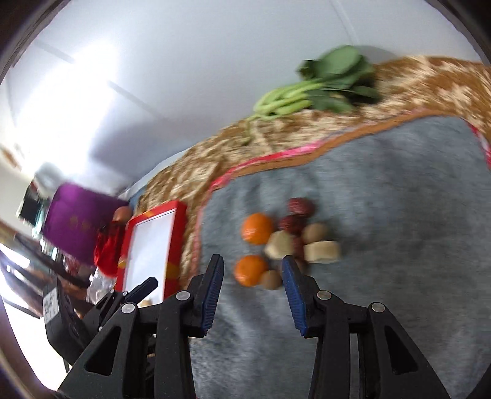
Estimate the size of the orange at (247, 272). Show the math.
Actual size ≈ 3.8 cm
Opposite edges: (240, 284), (258, 255)
Apparent size = √((258 − 240)² + (284 − 255)²) = 34 px
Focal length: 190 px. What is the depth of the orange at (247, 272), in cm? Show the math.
Depth = focal length × actual size ÷ apparent size = 190 × 3.8 ÷ 34 = 21.2 cm
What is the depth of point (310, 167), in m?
0.204
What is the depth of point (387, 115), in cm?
15.8
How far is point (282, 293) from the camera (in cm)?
18.5
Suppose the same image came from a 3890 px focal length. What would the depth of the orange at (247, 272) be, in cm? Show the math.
Depth = focal length × actual size ÷ apparent size = 3890 × 3.8 ÷ 34 = 434.8 cm
